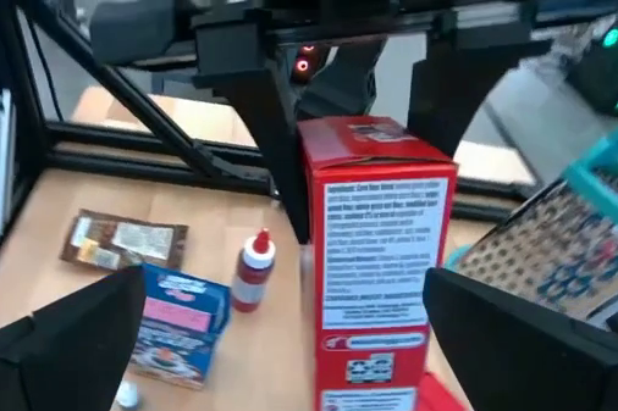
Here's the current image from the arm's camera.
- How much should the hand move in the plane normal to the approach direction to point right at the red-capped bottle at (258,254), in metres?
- 0.006 metres left, 0.099 metres down
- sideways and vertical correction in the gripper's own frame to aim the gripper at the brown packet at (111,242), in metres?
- 0.163 metres left, 0.118 metres down
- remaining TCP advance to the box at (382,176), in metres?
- about 0.020 metres
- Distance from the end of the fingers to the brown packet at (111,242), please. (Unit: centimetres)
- about 35.7 centimetres
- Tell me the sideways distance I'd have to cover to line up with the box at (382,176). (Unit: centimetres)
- 2.9 centimetres right
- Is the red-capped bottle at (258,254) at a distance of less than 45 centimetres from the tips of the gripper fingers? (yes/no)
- yes
